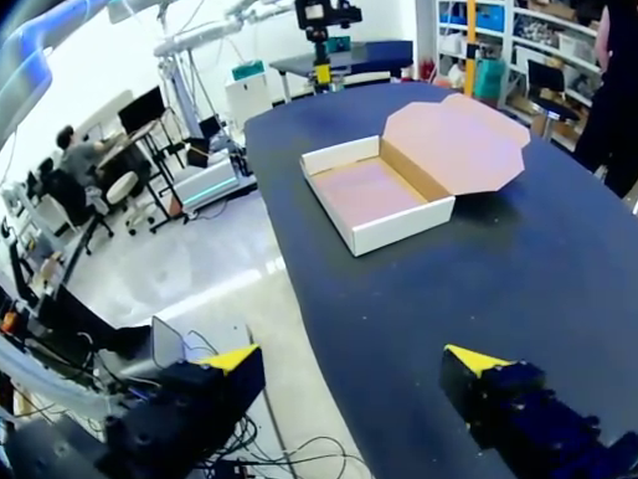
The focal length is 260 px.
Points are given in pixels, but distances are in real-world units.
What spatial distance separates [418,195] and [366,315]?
20.2 centimetres

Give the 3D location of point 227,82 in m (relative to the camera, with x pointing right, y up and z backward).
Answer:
(-1.048, 1.715, -2.361)

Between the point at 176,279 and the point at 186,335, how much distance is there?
0.494 m

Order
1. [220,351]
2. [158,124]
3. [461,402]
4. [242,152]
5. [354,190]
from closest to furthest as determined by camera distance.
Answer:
[461,402] < [354,190] < [220,351] < [158,124] < [242,152]

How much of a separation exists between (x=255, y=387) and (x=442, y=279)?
0.232 metres

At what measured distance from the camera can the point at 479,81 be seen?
193.8 centimetres

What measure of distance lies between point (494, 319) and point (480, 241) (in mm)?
110

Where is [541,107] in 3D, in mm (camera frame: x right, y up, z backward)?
(1260, 808, -947)

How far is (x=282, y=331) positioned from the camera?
1.048m

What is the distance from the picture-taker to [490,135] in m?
0.303

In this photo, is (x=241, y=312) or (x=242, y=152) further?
(x=242, y=152)

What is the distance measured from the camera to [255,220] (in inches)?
63.07

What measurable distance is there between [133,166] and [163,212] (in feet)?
1.656

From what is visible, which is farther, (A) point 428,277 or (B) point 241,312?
(B) point 241,312

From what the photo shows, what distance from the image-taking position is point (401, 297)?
257 mm

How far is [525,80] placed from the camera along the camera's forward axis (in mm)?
1764

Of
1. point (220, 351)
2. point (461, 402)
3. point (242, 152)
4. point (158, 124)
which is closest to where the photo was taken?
point (461, 402)

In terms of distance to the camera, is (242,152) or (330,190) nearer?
(330,190)

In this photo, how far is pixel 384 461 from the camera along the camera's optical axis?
15.2 centimetres

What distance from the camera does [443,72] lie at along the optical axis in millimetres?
2797

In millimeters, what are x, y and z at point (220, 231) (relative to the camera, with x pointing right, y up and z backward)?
(-640, 55, -1601)

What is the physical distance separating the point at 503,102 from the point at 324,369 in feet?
10.533

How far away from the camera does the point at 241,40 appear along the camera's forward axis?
2252 millimetres
